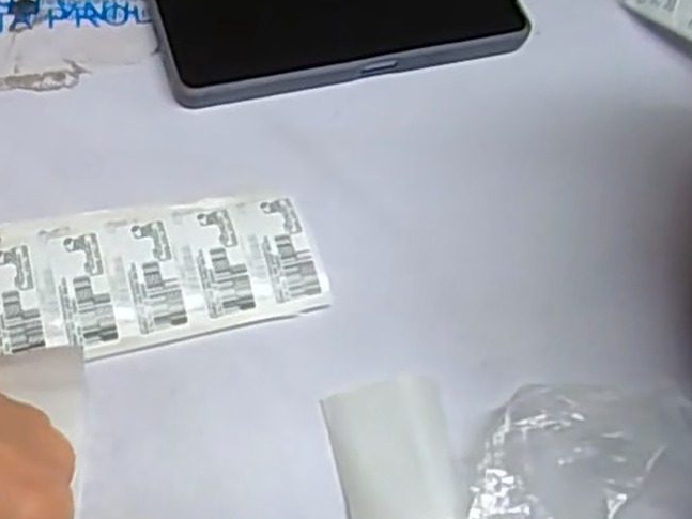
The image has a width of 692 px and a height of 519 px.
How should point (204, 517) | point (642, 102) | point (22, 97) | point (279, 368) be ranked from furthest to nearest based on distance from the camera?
point (642, 102) → point (22, 97) → point (279, 368) → point (204, 517)

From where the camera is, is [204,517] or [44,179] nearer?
[204,517]

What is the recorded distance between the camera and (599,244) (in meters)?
0.358

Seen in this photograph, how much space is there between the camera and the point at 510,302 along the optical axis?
0.339m

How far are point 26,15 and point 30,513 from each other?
23.9cm

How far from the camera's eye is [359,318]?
0.321 metres

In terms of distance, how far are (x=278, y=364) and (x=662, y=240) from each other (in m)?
0.167

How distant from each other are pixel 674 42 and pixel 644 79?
1.02 inches

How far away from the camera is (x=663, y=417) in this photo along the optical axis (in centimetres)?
28.1

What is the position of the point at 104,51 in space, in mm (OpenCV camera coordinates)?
(-107, -92, 356)

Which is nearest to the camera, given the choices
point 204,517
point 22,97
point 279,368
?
point 204,517

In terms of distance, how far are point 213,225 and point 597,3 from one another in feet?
0.767

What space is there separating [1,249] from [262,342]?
0.335ft

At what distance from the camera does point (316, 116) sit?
36.0cm

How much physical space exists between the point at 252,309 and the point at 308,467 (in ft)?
0.193

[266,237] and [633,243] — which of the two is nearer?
[266,237]

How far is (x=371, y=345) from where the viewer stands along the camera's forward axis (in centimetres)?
31.8

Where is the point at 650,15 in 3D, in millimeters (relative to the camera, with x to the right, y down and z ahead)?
(140, -115, 413)

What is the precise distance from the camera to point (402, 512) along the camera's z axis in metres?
0.281

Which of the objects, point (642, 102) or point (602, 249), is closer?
point (602, 249)

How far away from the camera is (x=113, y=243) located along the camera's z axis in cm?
30.4

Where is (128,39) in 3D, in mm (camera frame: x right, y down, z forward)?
(-98, -99, 363)

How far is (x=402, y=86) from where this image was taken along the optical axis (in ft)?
1.241
